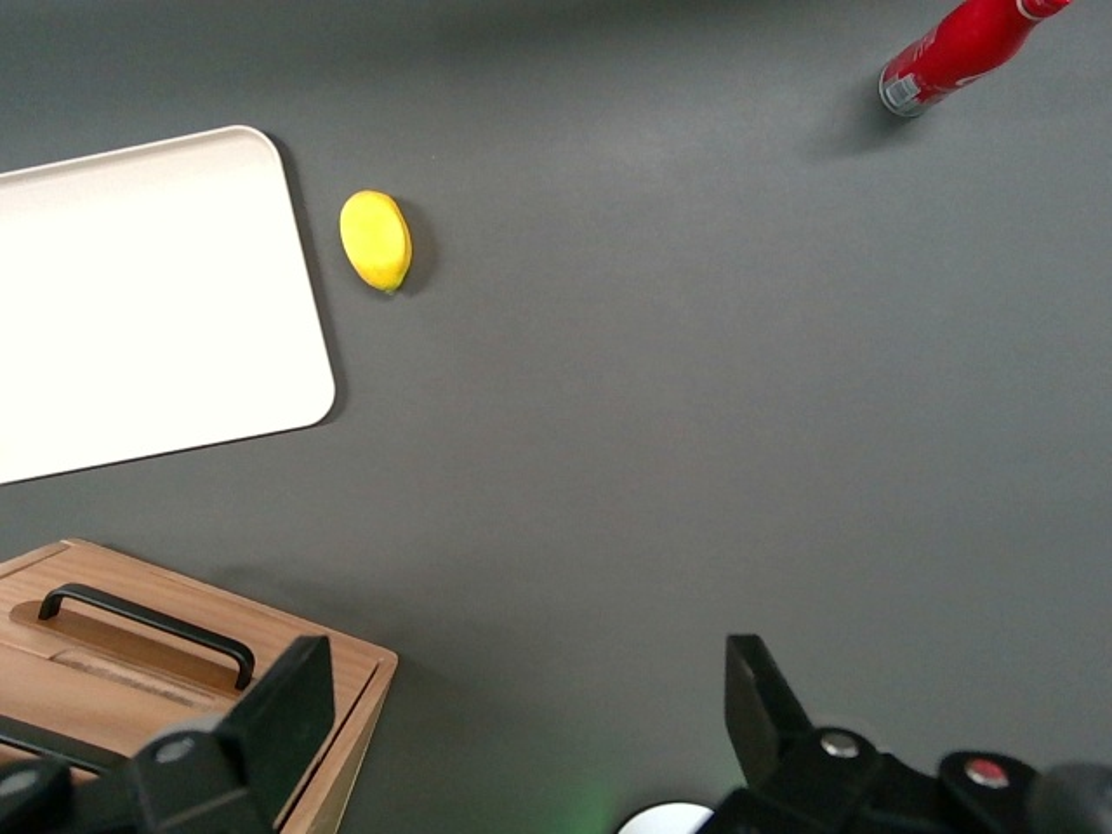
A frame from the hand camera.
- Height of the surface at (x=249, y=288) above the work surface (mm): 0
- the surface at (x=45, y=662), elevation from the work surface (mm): 170
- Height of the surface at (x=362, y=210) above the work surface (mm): 38
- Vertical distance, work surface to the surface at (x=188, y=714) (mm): 175
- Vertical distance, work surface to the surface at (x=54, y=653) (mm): 160
